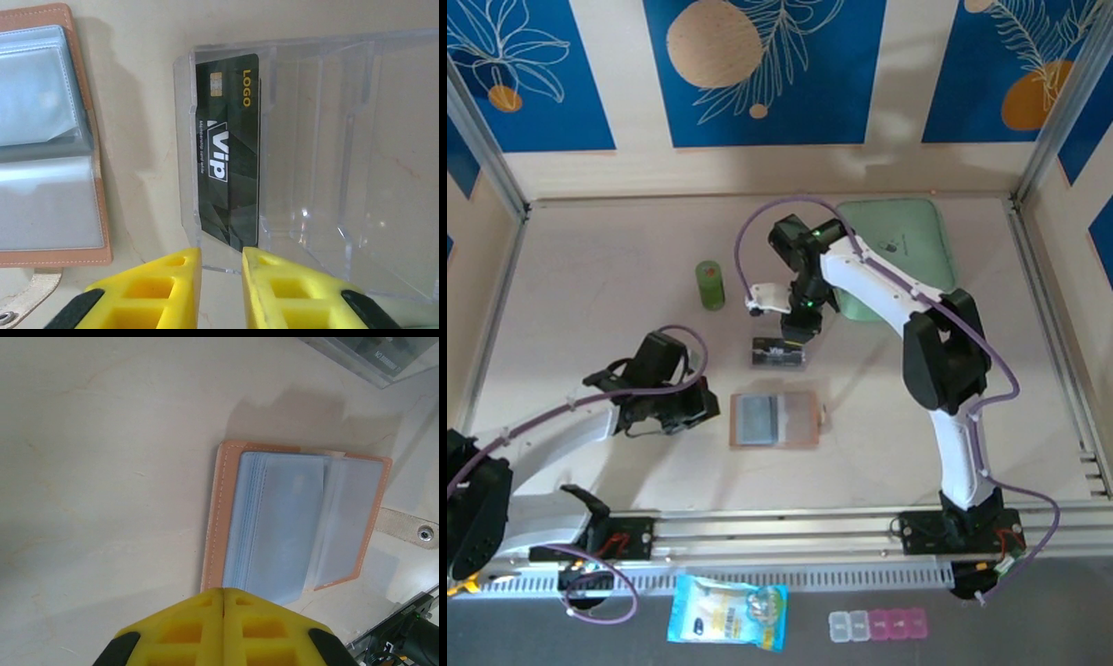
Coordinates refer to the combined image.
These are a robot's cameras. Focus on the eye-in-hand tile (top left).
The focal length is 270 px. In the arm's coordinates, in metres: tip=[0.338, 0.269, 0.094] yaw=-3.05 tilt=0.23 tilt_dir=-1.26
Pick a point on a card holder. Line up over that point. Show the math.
Card holder: pixel (48, 258)
Where the gripper would land: (226, 211)
Gap right in the image ≈ -0.123 m
Gap up in the image ≈ -0.051 m
Image right, in the arm's axes = (cos(yaw), sin(yaw)) = (cos(-3.05), sin(-3.05)) = (-0.996, -0.091)
Image up, in the arm's axes = (-sin(yaw), cos(yaw)) = (0.091, -0.996)
Move = gap right · image right + gap up · image up = -0.123 · (-0.996, -0.091) + (-0.051) · (0.091, -0.996) = (0.118, 0.062) m
Goal = tip + move = (0.338, 0.269) + (0.118, 0.062) = (0.456, 0.331) m
Distance to move = √(0.118² + 0.062²) = 0.133 m
Lined up before the move (within 0.02 m)? 0.133 ≥ 0.02, so no
